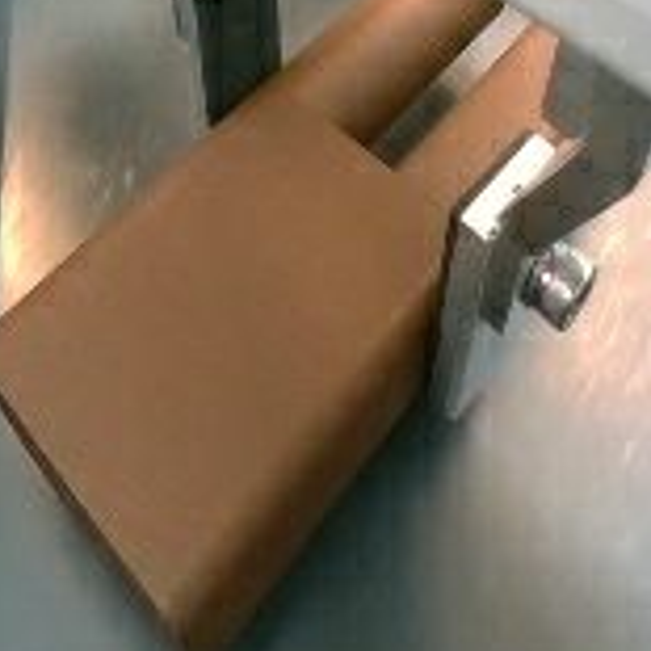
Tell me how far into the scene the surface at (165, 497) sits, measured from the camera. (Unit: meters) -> About 0.108 m.
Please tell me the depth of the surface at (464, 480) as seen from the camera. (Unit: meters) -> Estimated at 0.138 m.
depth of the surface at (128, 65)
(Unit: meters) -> 0.203 m or so.
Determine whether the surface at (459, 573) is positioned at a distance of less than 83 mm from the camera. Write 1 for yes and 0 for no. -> 0
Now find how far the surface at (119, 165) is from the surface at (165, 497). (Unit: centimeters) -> About 9.8 cm, straight-line.
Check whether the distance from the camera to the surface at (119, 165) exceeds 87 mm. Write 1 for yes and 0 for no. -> 1
